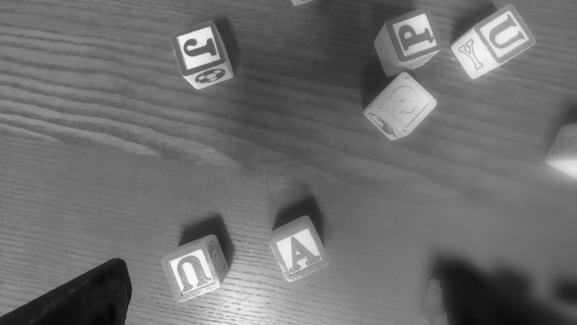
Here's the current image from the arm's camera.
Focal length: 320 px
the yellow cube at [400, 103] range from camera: 202 mm
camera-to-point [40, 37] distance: 234 mm
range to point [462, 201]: 229 mm
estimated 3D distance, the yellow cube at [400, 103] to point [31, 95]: 264 mm
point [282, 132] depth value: 231 mm
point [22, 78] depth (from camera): 233 mm
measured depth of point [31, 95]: 232 mm
